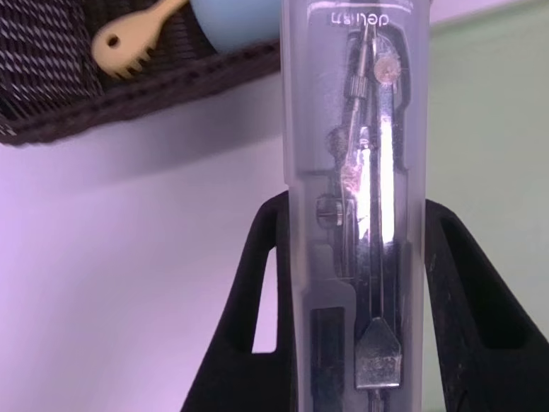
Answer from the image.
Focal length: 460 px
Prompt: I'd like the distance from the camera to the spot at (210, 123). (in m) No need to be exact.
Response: Maybe 0.37 meters.

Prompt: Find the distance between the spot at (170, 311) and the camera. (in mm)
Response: It's about 369 millimeters away.

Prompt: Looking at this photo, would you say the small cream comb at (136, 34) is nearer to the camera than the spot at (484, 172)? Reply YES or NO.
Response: NO

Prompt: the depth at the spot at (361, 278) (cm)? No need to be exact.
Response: The camera is 14 centimeters from the spot at (361, 278).

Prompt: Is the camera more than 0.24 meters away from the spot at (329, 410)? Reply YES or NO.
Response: NO

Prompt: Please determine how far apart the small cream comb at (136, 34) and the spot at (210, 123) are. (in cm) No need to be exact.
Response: That's roughly 8 centimeters.

